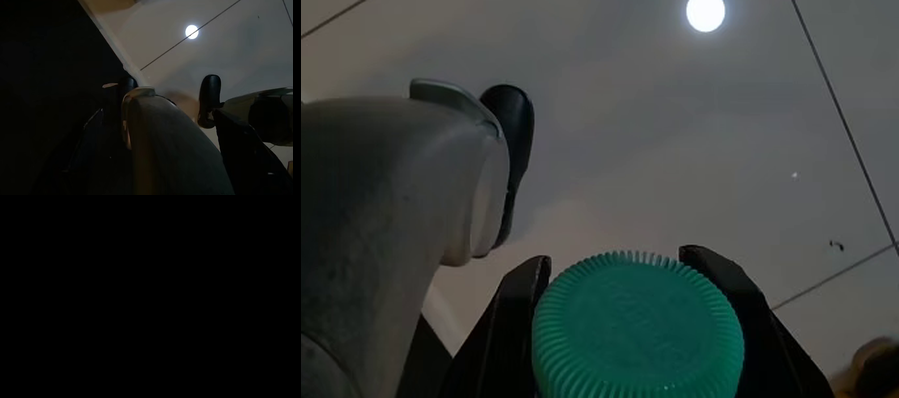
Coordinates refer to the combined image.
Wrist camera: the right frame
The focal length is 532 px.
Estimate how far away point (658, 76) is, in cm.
61.2
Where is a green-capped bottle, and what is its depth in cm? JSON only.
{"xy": [635, 360], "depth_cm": 6.4}
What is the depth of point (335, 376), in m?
0.103
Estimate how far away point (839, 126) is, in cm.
63.5
